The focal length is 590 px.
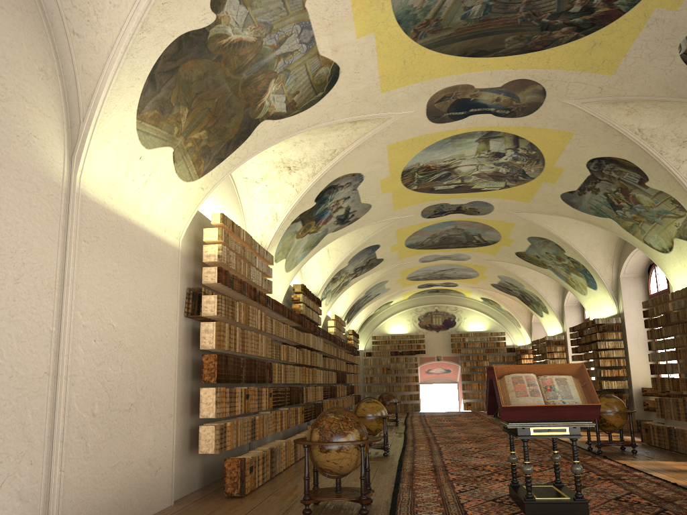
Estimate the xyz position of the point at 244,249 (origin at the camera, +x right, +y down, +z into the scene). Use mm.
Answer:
(-1962, -402, 11792)

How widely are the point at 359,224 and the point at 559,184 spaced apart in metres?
6.05

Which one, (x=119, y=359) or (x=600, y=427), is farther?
(x=600, y=427)

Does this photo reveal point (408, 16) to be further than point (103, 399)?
Yes

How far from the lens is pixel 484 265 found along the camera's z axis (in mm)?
28534

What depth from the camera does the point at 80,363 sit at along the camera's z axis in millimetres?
6780

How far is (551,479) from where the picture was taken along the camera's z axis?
34.4 ft

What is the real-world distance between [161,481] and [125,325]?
2569 millimetres

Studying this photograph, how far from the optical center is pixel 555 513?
7703 millimetres

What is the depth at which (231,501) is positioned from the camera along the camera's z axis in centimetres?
934

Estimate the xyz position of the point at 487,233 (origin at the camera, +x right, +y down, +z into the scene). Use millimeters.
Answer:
(5564, -1381, 22999)

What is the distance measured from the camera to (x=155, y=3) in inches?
258

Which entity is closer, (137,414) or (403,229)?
(137,414)

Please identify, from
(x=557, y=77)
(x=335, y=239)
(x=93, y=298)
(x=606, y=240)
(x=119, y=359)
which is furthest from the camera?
(x=606, y=240)

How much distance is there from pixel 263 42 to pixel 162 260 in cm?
358

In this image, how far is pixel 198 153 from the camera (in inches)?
367

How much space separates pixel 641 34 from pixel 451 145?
5.55m

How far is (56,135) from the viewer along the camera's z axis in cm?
667

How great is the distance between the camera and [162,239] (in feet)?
30.3

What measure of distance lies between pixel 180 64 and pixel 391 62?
4.14 metres

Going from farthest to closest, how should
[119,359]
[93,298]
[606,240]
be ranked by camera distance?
[606,240] > [119,359] > [93,298]

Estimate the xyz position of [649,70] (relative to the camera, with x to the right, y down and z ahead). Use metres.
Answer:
(5.34, -3.49, 10.40)

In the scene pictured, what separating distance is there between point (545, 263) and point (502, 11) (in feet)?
53.4
